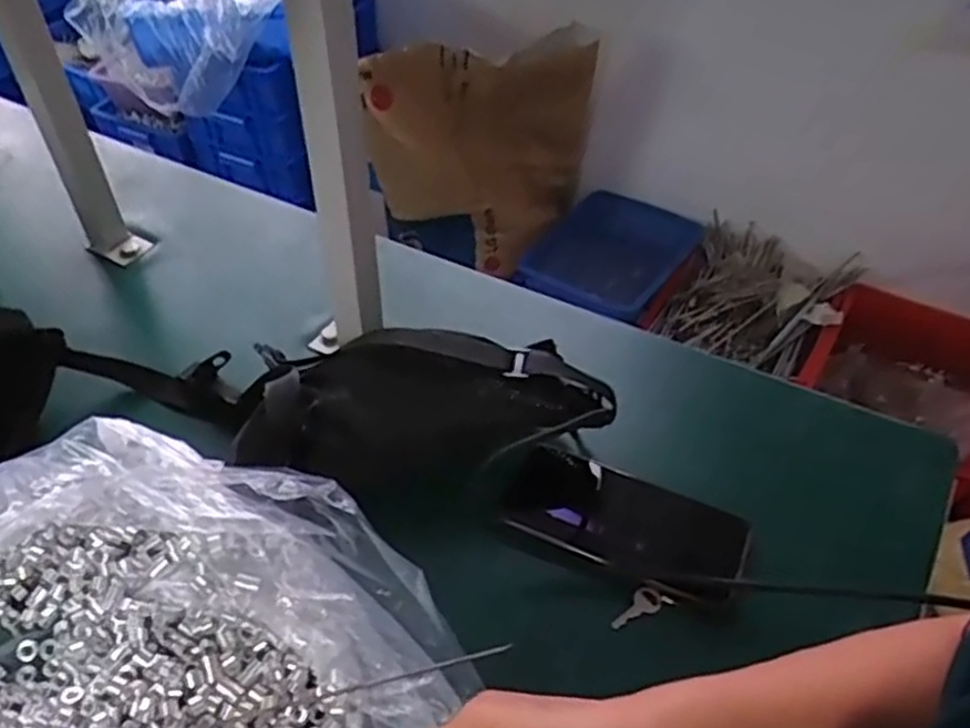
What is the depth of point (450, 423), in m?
0.503
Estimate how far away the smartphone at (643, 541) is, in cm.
53.4
